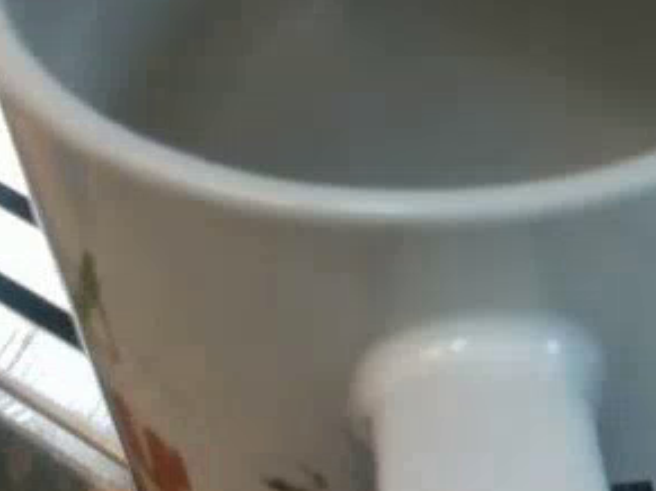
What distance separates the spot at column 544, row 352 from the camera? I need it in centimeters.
Around 10 cm
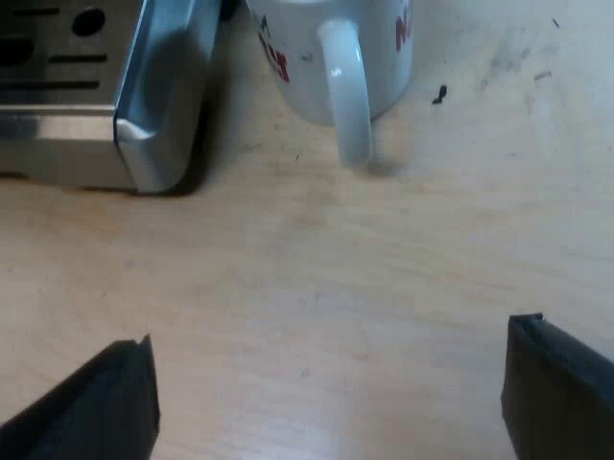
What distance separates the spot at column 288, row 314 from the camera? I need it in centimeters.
Around 30 cm
